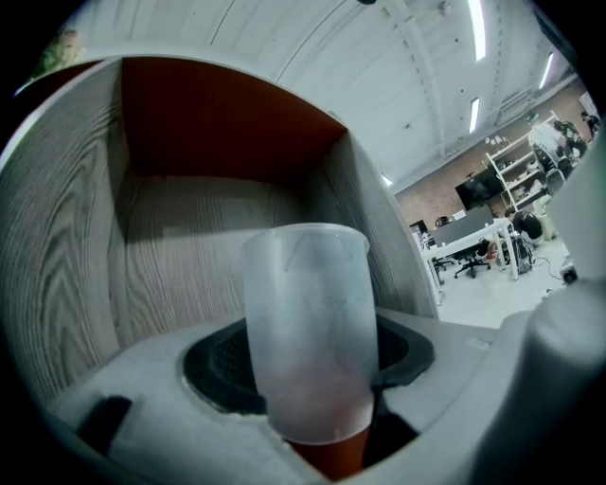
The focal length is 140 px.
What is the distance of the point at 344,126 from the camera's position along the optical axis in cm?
15.6

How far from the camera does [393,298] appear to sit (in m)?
0.149

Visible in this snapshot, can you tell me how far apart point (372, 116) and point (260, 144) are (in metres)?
2.665

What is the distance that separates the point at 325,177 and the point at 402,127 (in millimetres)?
3268

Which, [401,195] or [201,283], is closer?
[201,283]

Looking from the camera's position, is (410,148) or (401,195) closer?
(410,148)

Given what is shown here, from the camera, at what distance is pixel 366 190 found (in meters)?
0.161

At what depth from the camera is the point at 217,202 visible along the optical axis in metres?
0.159

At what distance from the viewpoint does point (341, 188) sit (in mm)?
187

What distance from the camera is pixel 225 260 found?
142 mm

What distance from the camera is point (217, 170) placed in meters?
0.161

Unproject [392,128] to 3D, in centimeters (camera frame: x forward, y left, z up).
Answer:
(198.1, -158.3, 207.7)

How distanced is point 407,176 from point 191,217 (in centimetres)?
523.4

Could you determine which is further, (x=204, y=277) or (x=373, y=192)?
(x=373, y=192)

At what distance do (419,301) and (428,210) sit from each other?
481.7 cm

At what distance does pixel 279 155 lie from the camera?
17.7 centimetres

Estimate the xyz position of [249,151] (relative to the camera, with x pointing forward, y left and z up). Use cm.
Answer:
(15.3, 7.0, 11.2)
